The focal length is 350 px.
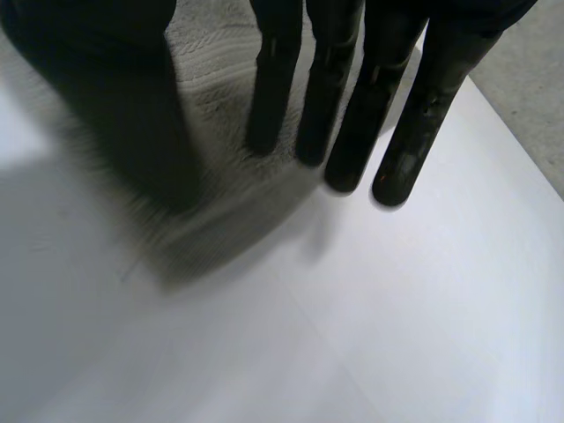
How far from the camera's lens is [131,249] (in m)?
0.126

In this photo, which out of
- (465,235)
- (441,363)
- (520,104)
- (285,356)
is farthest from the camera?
(520,104)

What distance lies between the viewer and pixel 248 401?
0.125 metres

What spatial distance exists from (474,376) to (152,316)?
190 millimetres

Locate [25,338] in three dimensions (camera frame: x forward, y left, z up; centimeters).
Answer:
(9.9, 7.3, -3.8)

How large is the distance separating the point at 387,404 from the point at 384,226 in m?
0.097

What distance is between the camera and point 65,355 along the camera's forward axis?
10.3 centimetres

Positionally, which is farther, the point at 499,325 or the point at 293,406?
the point at 499,325

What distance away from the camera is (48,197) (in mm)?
118

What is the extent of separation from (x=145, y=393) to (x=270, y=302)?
0.058 m

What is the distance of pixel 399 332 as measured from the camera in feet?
0.603

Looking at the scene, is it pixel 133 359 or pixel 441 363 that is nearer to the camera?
pixel 133 359

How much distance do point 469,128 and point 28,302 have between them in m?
0.451

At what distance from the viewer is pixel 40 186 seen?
0.117 meters

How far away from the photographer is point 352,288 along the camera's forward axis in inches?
7.01

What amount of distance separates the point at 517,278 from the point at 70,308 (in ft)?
1.090

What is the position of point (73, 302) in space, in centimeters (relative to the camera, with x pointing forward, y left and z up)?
(11.0, 6.5, -3.0)

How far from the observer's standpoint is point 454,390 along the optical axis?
0.187 meters

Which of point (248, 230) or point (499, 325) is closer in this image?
point (248, 230)

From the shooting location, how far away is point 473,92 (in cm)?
51.2

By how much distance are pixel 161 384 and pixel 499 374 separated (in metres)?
0.212

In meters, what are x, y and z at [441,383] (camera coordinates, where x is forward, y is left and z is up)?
(0.184, -0.087, -0.094)

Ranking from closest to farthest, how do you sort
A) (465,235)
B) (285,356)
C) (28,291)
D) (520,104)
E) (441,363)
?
(28,291) < (285,356) < (441,363) < (465,235) < (520,104)
